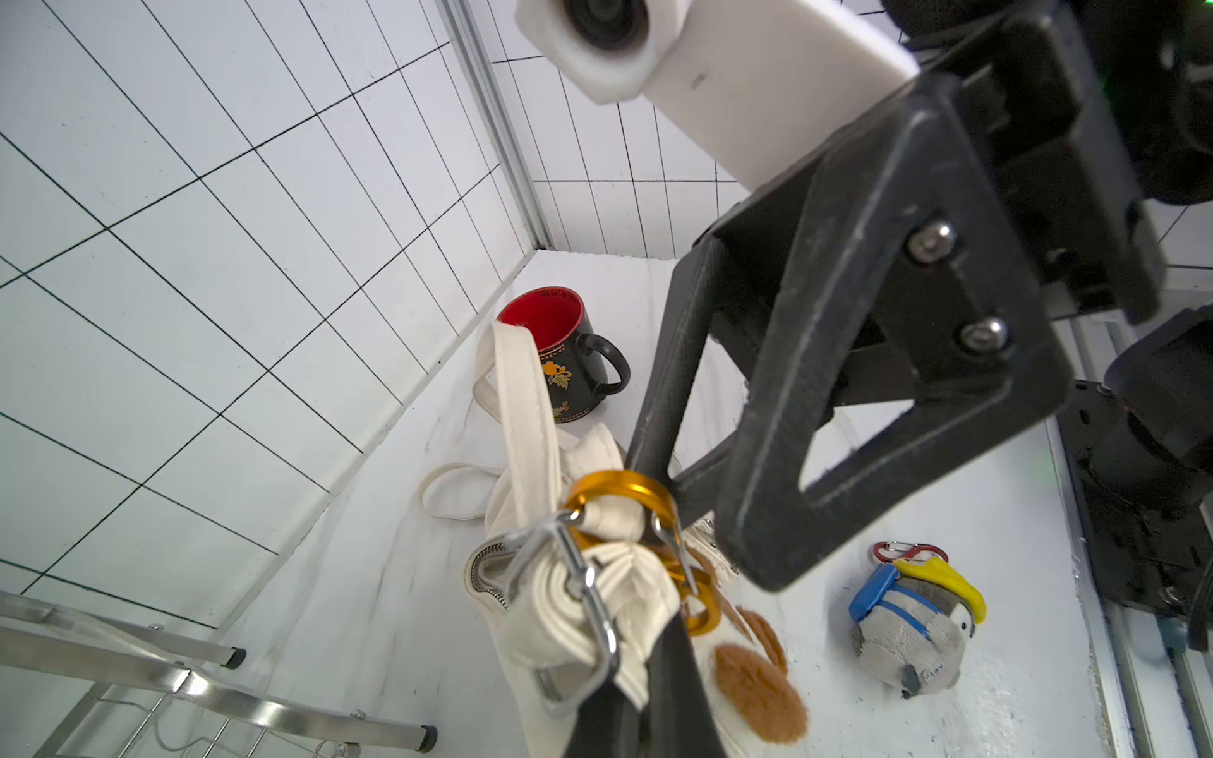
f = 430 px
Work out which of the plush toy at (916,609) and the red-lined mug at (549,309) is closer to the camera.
The plush toy.
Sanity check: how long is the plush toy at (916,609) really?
8.4 centimetres.
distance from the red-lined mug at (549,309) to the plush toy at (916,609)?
41.0 centimetres.
